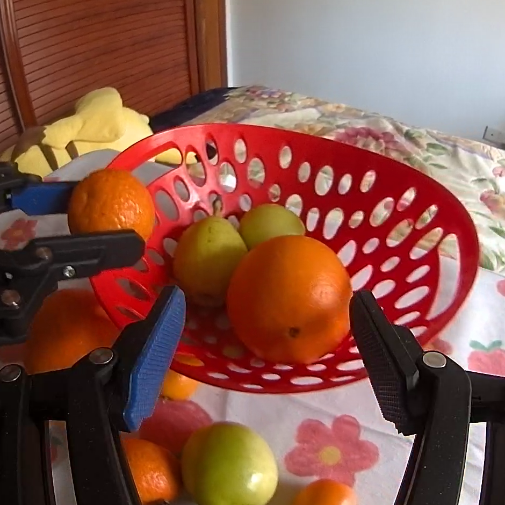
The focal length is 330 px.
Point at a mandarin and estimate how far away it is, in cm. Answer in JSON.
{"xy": [289, 292], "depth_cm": 17.0}
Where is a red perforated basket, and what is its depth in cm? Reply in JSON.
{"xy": [393, 224], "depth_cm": 24.4}
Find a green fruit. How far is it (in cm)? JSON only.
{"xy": [229, 464], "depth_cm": 11.8}
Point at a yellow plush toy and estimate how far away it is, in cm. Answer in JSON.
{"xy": [101, 122], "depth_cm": 62.3}
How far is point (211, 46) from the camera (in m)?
1.994
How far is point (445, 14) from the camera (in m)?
1.362
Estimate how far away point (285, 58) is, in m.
2.000
